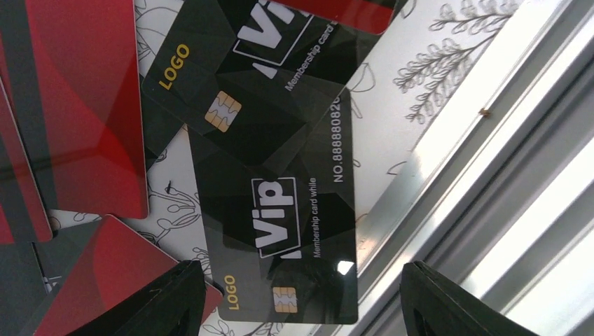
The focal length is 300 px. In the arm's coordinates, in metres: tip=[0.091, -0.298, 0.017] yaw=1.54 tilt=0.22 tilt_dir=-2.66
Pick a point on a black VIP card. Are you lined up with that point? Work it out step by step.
Black VIP card: at (279, 220)
Spot straight below the gripper: (307, 256)
Error right in the picture ≈ -0.010 m
Error up in the picture ≈ 0.014 m
Picture right, in the arm's axes = (cos(yaw), sin(yaw)) = (cos(1.54), sin(1.54)) = (0.031, 1.000)
Picture up, in the arm's axes = (-sin(yaw), cos(yaw)) = (-1.000, 0.031)
Move = error right · picture right + error up · picture up = -0.010 · (0.031, 1.000) + 0.014 · (-1.000, 0.031) = (-0.014, -0.010) m
Goal = tip + move = (0.091, -0.298) + (-0.014, -0.010) = (0.077, -0.308) m
Length of the move = √((-0.014)² + (-0.010)²) = 0.017 m
Lined up (within 0.02 m)? 0.017 < 0.02, so yes
